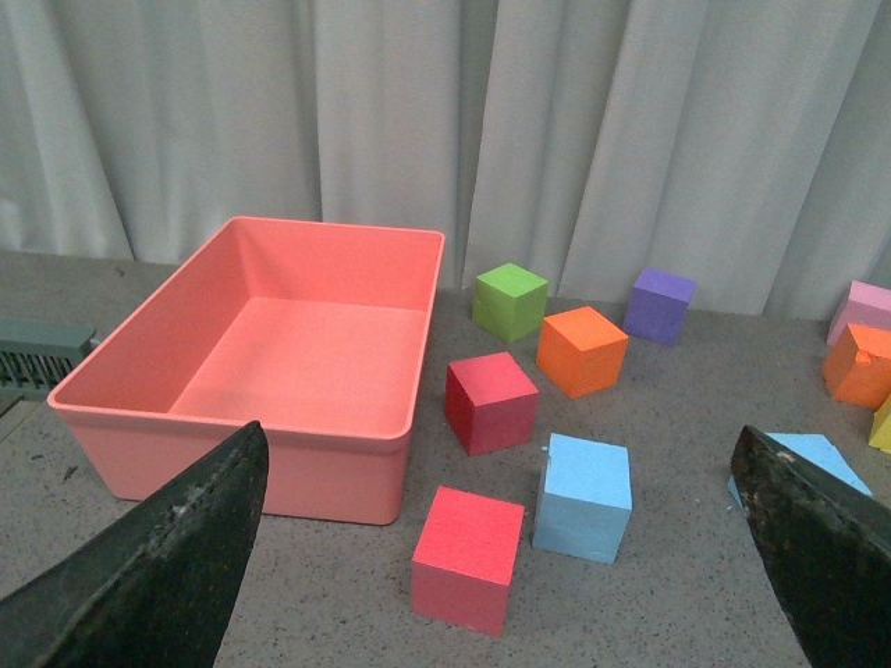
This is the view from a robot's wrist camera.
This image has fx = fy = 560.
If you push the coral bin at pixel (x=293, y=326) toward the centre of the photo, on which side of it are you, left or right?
left
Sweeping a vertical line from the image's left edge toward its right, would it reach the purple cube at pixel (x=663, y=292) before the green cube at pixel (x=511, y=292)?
no
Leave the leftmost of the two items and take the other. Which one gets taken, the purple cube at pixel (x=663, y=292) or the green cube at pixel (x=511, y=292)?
the purple cube
